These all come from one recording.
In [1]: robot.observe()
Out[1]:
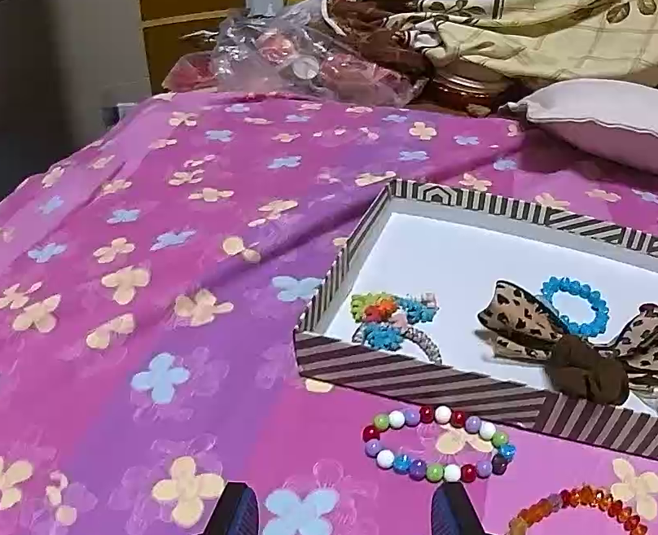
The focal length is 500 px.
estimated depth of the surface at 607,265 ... 40.6 centimeters.
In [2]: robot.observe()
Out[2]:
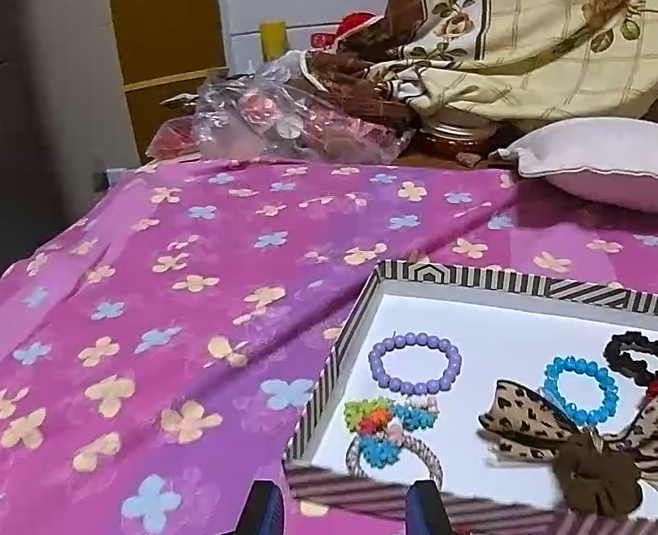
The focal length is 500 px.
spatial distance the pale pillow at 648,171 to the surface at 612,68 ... 45.2 centimeters.
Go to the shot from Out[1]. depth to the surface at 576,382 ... 23.5 centimeters.
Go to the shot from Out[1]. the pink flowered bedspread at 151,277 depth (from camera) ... 38.5 centimeters.
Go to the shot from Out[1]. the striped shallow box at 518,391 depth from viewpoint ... 24.7 centimeters.
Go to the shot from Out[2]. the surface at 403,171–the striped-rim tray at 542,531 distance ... 61.7 centimeters.
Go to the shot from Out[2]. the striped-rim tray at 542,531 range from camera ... 21.6 centimeters.
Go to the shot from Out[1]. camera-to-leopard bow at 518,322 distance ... 30.0 centimeters.
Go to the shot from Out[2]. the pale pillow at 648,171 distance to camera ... 48.4 centimeters.
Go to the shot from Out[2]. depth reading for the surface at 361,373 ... 35.9 centimeters.
